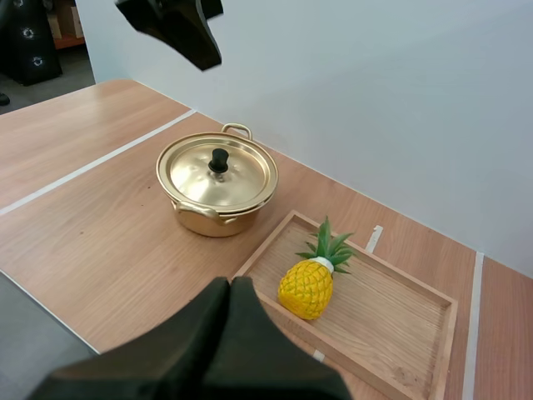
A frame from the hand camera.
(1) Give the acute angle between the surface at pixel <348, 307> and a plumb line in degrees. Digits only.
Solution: 89
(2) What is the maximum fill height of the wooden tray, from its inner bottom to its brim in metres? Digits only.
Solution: 0.016
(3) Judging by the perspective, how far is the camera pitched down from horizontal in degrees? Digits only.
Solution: 43
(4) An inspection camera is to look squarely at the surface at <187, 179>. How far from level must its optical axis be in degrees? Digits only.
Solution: 80
